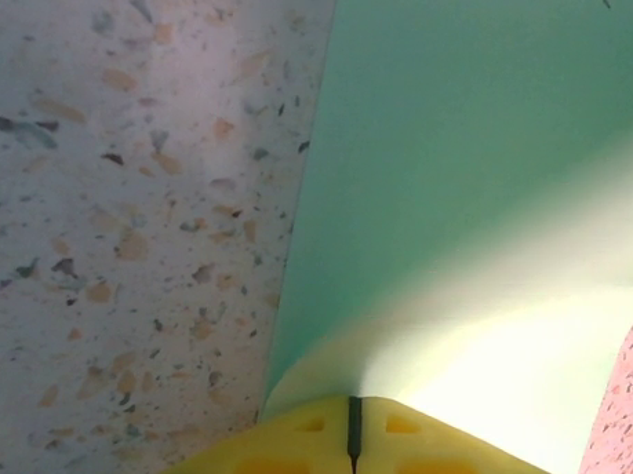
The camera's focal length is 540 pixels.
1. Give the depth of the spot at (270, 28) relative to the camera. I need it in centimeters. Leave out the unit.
6.6
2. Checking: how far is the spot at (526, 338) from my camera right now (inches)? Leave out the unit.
4.4
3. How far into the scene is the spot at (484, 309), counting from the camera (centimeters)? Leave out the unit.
10.1
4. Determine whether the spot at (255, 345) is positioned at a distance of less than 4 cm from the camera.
Nope.
